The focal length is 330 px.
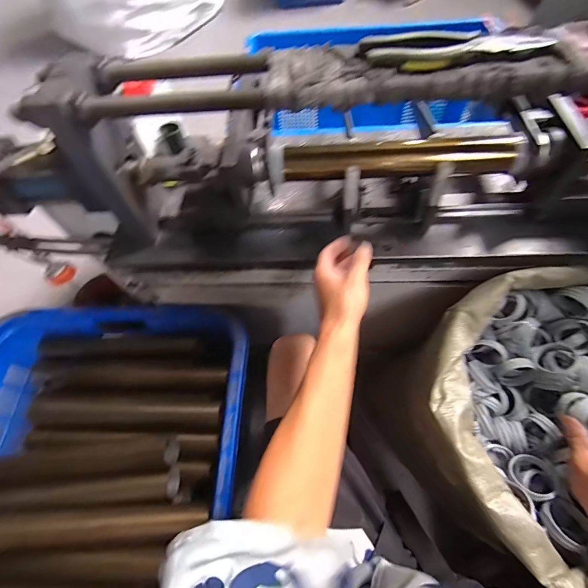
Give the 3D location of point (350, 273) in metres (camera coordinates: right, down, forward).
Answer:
(0.071, -0.026, 0.415)

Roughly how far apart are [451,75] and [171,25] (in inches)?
92.45

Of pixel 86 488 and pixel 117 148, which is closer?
pixel 117 148

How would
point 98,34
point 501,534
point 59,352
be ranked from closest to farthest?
point 501,534, point 59,352, point 98,34

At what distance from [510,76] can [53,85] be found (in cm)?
53.2

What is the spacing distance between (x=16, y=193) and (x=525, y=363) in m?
0.870

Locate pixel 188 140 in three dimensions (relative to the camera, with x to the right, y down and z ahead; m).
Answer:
(-0.239, -0.347, 0.742)

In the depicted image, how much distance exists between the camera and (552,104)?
0.464m

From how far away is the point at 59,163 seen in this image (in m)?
0.474

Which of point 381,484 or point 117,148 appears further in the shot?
point 381,484

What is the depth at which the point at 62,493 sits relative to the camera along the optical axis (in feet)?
1.873

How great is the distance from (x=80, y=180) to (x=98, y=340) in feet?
1.336

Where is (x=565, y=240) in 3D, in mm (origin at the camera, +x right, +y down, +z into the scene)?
(446, -87, 540)

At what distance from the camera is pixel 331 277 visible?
42.1cm

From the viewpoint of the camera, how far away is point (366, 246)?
17.43 inches

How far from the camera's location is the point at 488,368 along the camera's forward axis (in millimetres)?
573

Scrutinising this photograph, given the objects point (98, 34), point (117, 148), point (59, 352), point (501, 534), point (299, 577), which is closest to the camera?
point (299, 577)

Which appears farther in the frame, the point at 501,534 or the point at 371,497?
the point at 371,497

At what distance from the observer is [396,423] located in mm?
893

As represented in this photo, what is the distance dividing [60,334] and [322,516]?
700 mm

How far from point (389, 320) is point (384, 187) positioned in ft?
1.275

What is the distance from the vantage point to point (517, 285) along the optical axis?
51.5 cm

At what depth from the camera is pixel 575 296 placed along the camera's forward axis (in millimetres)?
528
